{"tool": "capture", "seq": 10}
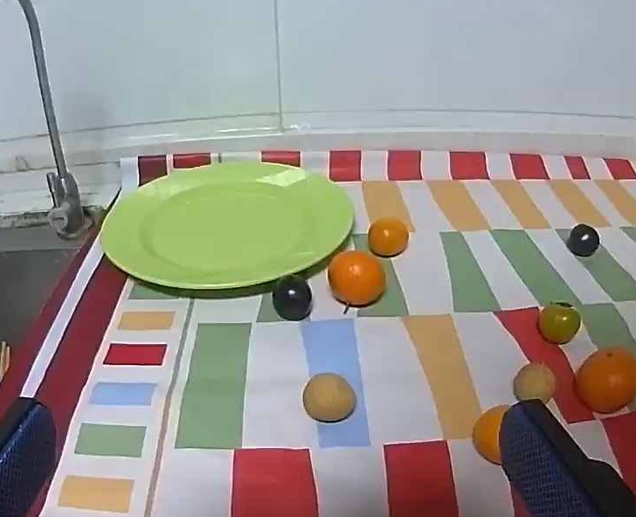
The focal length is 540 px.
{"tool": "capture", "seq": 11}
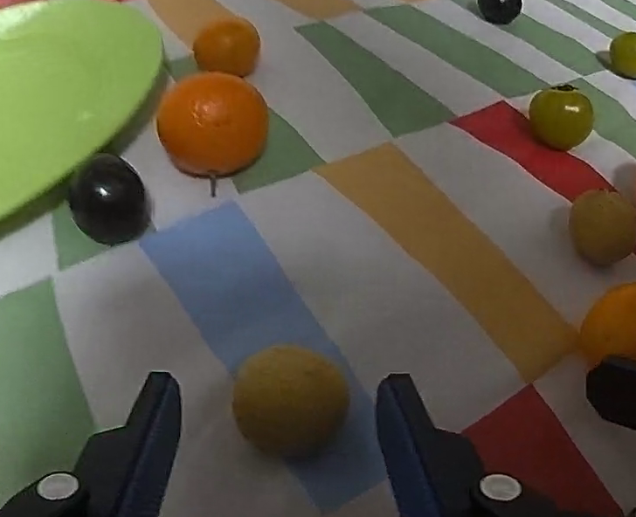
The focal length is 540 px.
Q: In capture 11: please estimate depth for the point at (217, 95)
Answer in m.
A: 0.175
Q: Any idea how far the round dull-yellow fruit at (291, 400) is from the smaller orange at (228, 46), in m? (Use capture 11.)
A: 0.171
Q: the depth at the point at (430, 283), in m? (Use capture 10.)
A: 0.399
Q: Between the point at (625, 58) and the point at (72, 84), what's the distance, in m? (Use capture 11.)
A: 0.298
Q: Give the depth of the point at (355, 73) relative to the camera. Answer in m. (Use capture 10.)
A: 0.540
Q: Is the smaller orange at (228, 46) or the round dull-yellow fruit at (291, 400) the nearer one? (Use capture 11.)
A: round dull-yellow fruit
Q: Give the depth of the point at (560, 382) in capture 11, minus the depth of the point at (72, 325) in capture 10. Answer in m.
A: -0.215
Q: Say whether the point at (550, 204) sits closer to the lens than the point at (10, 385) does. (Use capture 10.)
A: No
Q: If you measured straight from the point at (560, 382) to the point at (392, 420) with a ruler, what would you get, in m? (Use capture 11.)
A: 0.070
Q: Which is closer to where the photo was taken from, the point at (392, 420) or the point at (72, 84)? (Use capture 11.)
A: point at (392, 420)
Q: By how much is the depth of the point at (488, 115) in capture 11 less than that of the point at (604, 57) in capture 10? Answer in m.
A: 0.314
